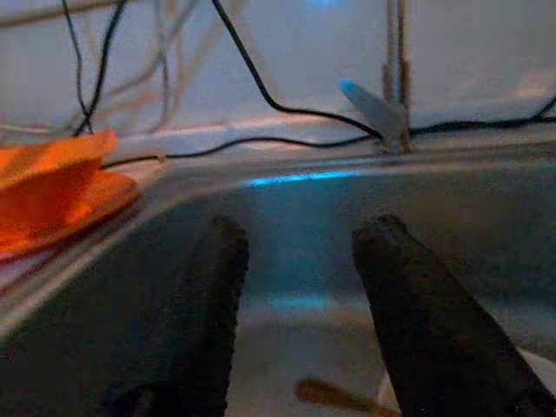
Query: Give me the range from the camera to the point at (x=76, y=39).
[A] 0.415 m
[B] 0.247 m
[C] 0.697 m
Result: A
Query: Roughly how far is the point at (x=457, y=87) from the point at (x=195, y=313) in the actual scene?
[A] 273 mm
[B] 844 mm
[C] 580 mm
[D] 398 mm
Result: D
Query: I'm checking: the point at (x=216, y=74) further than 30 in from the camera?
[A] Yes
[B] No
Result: B
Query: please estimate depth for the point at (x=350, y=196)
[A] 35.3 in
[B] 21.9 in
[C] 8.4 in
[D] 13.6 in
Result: D
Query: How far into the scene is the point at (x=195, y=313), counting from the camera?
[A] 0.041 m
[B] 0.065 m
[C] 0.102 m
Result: B
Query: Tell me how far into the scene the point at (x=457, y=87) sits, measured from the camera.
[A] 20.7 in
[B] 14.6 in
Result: B
